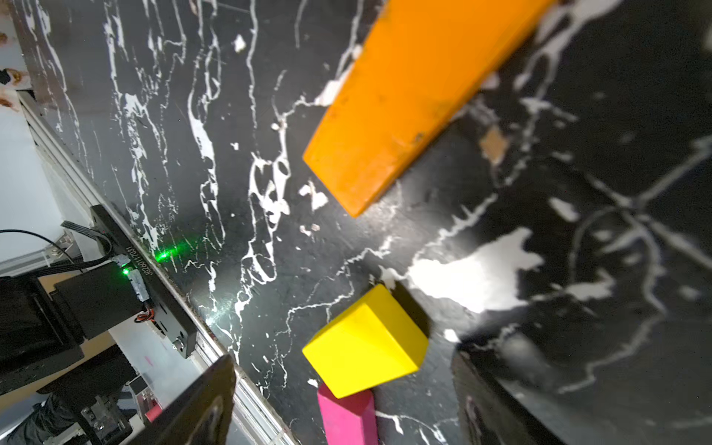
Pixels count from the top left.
Measured from the fingertips in the gripper frame, the yellow block lies 0.8 centimetres right, 0.2 centimetres up and 0.9 centimetres forward.
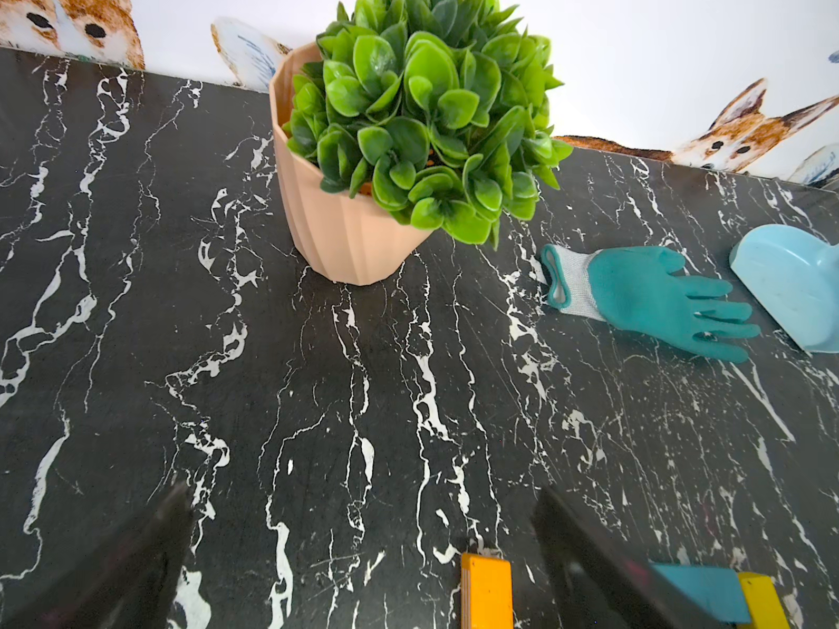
Measured from the fingertips in the gripper frame, the potted plant lies 1.2 centimetres right, 6.9 centimetres up and 11.7 centimetres forward.
